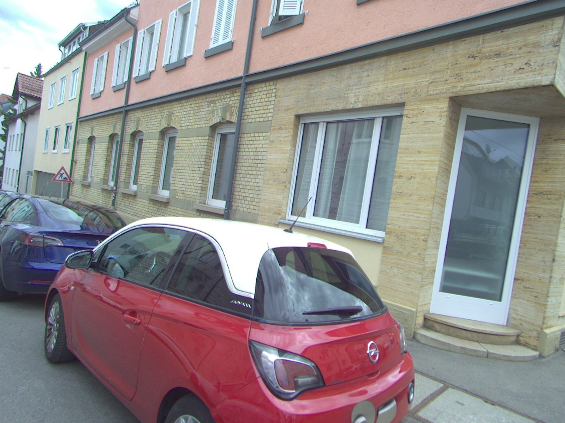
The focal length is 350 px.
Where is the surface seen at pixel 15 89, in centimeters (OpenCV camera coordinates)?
(-2287, -1008, 3085)

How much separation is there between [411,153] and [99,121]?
14.5 metres

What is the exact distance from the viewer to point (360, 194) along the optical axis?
5.96m

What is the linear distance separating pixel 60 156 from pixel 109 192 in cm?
850

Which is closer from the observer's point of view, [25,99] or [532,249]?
[532,249]

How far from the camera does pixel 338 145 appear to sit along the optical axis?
639cm

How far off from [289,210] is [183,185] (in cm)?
404

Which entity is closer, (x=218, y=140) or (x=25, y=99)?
(x=218, y=140)

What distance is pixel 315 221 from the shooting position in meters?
6.37

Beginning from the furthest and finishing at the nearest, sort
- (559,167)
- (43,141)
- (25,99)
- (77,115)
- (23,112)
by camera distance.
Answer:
(25,99)
(23,112)
(43,141)
(77,115)
(559,167)

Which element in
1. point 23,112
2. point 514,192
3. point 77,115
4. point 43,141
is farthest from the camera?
point 23,112

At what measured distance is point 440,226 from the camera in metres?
4.80

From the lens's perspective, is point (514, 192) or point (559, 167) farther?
point (514, 192)

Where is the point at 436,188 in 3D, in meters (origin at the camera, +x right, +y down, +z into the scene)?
(2.07, -0.30, 4.61)

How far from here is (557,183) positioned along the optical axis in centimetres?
458

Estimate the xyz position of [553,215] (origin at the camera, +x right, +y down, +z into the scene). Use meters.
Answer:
(3.63, 0.05, 4.57)

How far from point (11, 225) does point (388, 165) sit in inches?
234

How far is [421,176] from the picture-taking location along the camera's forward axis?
4.79 m

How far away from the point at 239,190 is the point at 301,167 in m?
1.62

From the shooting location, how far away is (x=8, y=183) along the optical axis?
103 feet

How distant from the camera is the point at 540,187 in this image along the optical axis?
15.5 feet

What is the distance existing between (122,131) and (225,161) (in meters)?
5.93

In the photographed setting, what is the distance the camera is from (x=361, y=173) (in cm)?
599
